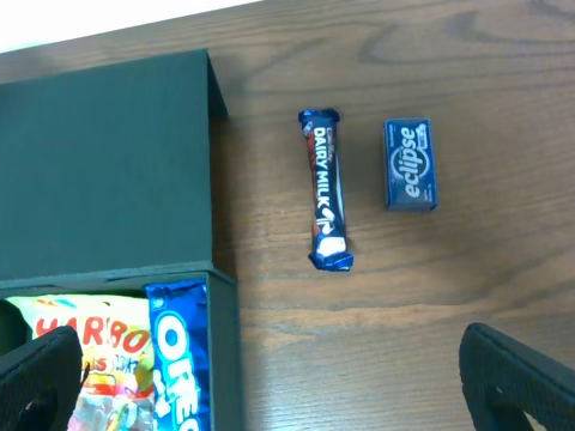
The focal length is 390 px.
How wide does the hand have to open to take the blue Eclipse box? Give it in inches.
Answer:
1.5 inches, roughly.
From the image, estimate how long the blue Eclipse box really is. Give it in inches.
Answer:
3.1 inches.
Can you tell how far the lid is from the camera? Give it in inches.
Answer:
The depth is 11.2 inches.
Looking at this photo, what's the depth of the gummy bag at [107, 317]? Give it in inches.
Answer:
Maybe 12.2 inches.
